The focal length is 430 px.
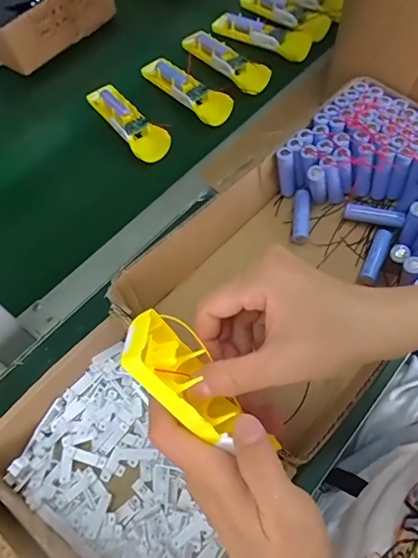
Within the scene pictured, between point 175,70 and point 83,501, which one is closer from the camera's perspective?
point 83,501

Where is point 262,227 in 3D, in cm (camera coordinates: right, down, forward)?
(6.3, -6.0, 50.6)

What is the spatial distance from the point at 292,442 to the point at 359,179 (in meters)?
0.321

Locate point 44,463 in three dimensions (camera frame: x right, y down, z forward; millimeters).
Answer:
(-146, 165, 384)

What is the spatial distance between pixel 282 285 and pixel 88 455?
0.871 ft

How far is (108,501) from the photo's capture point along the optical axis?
1.234ft

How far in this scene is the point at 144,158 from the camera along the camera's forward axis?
0.569 m

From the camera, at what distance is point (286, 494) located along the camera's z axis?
0.225 m

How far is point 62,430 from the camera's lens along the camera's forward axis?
397mm

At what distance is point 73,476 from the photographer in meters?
0.385

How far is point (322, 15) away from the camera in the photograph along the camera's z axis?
0.656m

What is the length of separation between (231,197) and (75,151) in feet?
1.671

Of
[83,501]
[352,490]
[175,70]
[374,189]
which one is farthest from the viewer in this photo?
[175,70]

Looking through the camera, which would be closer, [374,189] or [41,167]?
[374,189]

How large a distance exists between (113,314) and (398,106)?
39.7 cm

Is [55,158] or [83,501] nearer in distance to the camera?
[83,501]

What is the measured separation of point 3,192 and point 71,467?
2.034ft

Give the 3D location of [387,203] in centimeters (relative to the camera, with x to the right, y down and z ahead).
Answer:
(21.5, -9.0, 51.7)

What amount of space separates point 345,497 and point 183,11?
2.481 feet

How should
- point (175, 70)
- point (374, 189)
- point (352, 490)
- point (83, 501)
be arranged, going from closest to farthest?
point (83, 501), point (352, 490), point (374, 189), point (175, 70)

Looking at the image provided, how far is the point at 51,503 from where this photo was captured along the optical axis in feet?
1.202

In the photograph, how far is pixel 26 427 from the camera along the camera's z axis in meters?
0.366

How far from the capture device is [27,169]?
83.4 cm
